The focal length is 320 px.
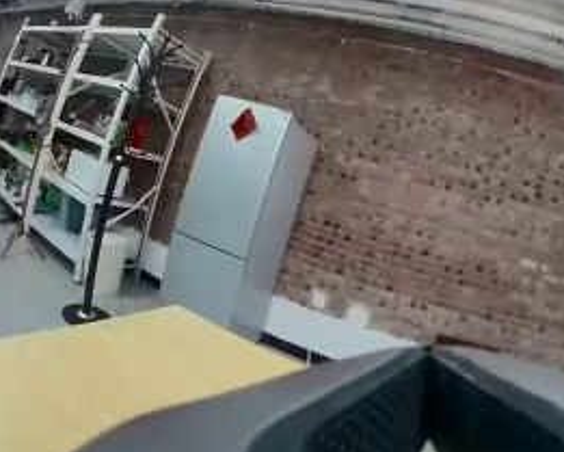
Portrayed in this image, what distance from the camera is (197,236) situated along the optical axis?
78.68 inches

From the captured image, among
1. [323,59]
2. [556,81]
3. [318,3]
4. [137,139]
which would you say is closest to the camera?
[556,81]

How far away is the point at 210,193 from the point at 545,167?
2.103 m

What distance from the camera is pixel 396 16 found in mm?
1868

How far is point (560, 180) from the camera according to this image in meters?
1.539

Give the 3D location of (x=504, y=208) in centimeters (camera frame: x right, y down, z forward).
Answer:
(137.6, -8.5, 171.8)

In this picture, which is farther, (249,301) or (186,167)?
(186,167)

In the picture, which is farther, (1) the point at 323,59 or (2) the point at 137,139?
(2) the point at 137,139

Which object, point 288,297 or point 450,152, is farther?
point 288,297

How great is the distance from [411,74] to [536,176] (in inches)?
45.30

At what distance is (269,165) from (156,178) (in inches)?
55.63

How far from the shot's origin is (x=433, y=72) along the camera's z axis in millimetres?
1949

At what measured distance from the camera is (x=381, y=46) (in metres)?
2.132

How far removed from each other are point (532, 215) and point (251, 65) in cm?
245.6

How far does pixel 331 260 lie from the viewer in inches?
88.18

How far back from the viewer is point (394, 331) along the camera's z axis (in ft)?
6.673

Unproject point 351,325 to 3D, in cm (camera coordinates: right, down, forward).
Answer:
(43.1, 67.6, 216.1)

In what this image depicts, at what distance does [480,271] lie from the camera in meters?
1.785

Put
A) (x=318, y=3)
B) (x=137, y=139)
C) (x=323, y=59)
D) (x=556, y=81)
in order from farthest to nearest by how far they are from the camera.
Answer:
(x=137, y=139) > (x=323, y=59) > (x=318, y=3) > (x=556, y=81)

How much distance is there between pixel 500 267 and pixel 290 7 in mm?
2482

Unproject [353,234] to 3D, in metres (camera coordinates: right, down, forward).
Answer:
(0.466, 0.063, 2.177)

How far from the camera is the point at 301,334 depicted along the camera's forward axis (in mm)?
2307

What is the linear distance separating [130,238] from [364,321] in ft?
6.366
